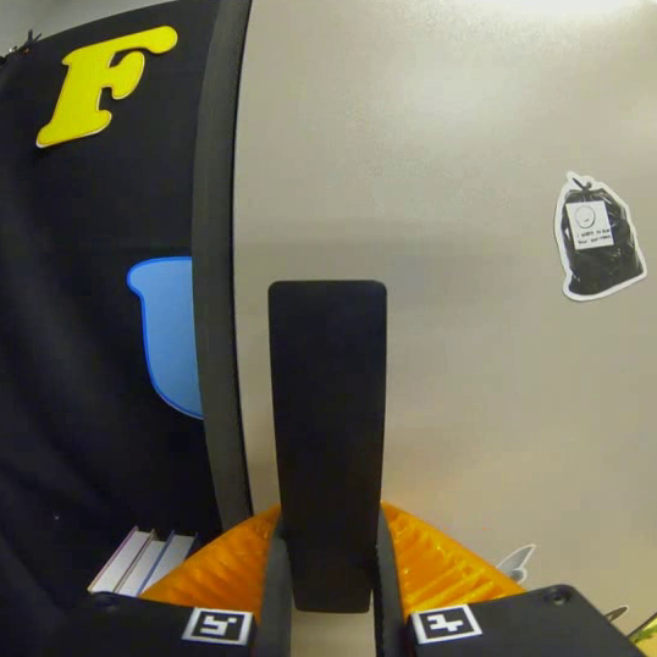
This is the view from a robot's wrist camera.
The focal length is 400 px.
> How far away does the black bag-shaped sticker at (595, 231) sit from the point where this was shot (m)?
0.120 m
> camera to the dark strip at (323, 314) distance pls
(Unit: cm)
9.1 cm
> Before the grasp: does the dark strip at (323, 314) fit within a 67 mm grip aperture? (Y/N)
Y
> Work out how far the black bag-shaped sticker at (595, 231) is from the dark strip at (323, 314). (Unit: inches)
4.3 in
